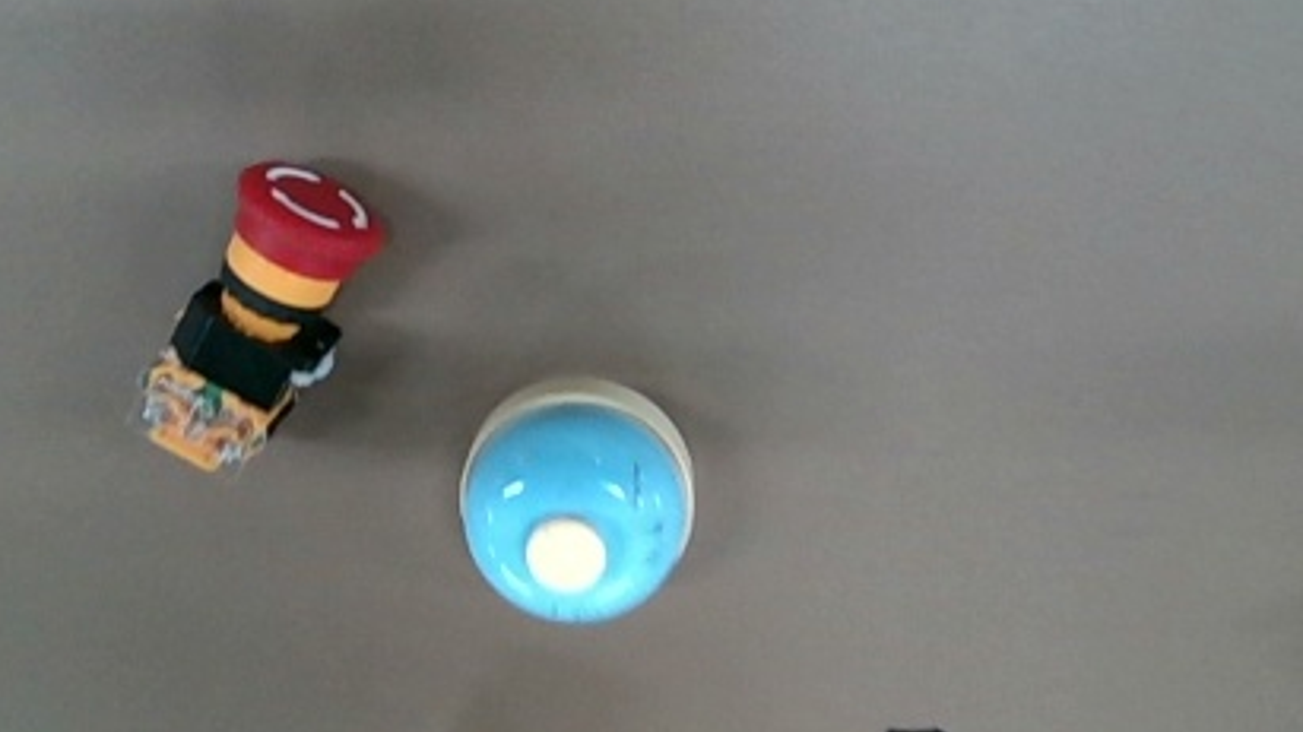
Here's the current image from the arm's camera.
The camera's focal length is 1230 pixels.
Prompt: Which half of the photo would a careless crop have to discard to lose the red emergency-stop button near (x=258, y=353), right or left? Return JSON.
Response: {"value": "left"}

Prompt: After mirroring the image left-to-right, which would appear higher, the red emergency-stop button near (x=258, y=353) or the blue bell? Return JSON.
Response: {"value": "the red emergency-stop button"}

Prompt: If you guide a person facing the camera toward the red emergency-stop button near (x=258, y=353) by clock directions, with 12 straight ahead, is it closer to 9 o'clock or 3 o'clock? Return JSON.
Response: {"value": "3 o'clock"}

